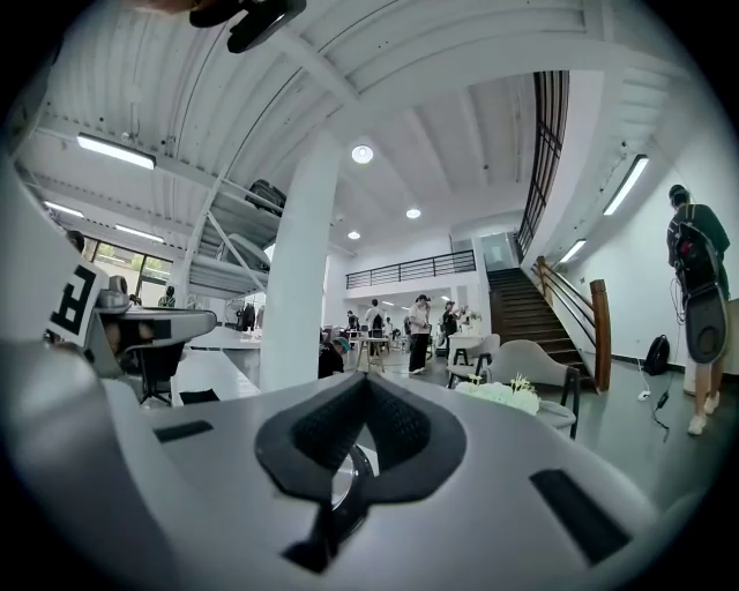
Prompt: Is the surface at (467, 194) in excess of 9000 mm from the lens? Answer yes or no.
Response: No.

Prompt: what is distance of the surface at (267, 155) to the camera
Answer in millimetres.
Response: 1490 mm.

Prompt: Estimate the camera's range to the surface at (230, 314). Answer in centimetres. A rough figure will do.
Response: 452 cm.

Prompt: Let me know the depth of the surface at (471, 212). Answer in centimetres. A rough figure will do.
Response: 539 cm.

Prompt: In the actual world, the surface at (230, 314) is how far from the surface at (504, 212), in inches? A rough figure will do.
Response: 373 in.

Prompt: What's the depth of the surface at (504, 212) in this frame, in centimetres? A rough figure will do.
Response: 476 cm.

